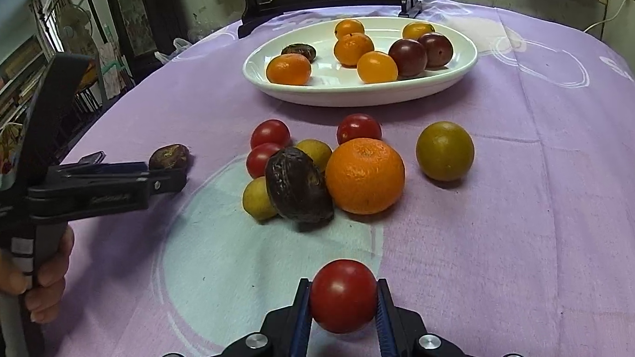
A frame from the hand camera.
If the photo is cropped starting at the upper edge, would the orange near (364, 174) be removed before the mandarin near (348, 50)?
no
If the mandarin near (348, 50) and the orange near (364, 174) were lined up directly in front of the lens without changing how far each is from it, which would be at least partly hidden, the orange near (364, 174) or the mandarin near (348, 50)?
the mandarin
